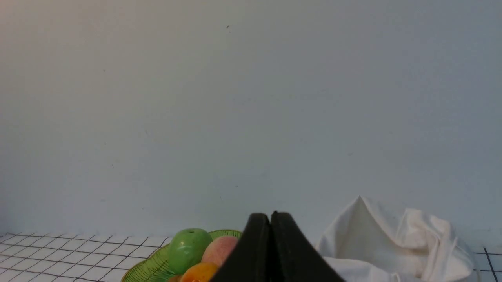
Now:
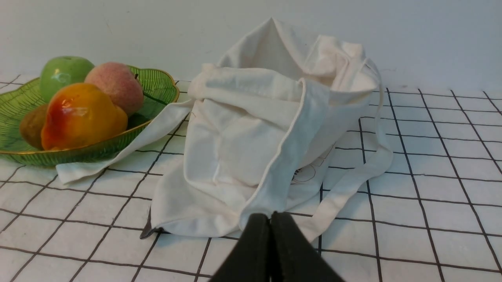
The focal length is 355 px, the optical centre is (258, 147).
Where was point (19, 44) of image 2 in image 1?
[150, 213]
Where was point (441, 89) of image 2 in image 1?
out of view
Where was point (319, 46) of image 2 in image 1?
[407, 218]
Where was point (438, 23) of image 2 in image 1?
out of view
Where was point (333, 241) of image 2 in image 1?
out of view
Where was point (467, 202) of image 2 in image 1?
out of view
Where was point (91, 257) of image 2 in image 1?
out of view
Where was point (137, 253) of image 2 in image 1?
out of view
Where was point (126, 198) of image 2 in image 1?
out of view
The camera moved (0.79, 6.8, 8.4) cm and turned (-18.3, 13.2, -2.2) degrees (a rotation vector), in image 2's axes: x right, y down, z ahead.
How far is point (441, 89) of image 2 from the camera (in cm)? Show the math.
Same point in image 1: out of view, so can't triangulate
Depth ≈ 53.9 cm
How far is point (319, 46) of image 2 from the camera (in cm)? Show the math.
Same point in image 1: (407, 218)
Lens distortion: small
Without the rotation = (407, 218) rotated by (18.3, -13.2, 2.2) degrees = (316, 106)
Disparity in y = 106 − 46 = 60 px
Pixels from centre = 106 − 147 = -41 px
Depth = (focal length × move down − pixels from centre × move ahead) / disparity = (355 × 6.8 − (-41) × 8.4) / 60 = (2414 − (-344.4)) / 60 = 2758.4 / 60 = 46.0 cm
